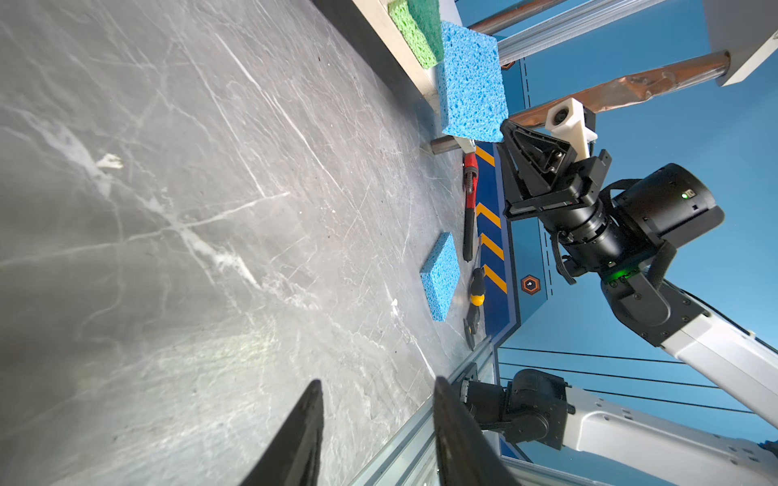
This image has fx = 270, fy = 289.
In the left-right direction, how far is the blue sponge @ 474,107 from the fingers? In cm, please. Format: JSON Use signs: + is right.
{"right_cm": 9.7}
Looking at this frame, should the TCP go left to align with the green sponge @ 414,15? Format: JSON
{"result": false}
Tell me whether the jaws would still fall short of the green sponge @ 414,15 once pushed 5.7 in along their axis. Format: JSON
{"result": true}
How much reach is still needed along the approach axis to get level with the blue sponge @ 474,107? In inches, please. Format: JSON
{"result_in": 9.7}
